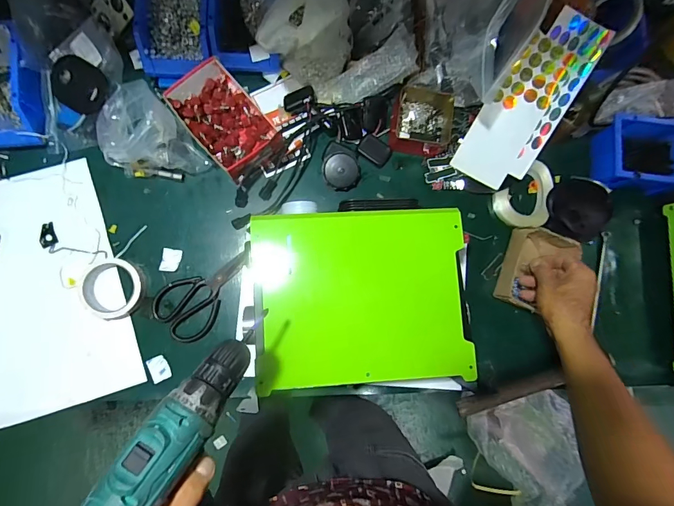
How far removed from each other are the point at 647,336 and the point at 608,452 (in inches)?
16.13

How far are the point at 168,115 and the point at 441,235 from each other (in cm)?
46.8

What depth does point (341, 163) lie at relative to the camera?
646 millimetres

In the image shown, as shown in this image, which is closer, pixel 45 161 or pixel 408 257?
pixel 408 257

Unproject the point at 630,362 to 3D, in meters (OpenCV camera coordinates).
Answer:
(0.550, 0.205, 0.699)

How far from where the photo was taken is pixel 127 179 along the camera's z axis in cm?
65.0

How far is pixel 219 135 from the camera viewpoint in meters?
0.65

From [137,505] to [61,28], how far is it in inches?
29.99

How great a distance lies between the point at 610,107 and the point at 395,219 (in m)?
0.47

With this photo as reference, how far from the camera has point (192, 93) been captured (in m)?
0.63

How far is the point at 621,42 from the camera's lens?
0.67 meters

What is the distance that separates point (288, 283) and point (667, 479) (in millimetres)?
450

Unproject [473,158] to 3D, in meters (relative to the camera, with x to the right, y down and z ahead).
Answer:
(0.245, -0.170, 0.669)

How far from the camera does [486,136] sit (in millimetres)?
658

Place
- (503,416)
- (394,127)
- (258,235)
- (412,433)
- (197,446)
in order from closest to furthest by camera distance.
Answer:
(197,446), (258,235), (394,127), (503,416), (412,433)

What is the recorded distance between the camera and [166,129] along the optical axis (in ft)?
1.94

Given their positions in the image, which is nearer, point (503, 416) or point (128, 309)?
point (128, 309)

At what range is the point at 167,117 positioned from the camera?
1.964 feet

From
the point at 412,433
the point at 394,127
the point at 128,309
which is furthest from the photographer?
the point at 412,433

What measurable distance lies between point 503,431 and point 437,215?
2.888 ft

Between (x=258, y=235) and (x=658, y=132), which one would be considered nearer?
(x=258, y=235)

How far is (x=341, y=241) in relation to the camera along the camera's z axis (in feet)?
1.75

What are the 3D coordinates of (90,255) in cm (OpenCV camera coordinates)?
(-41.4, 0.4, 62.7)
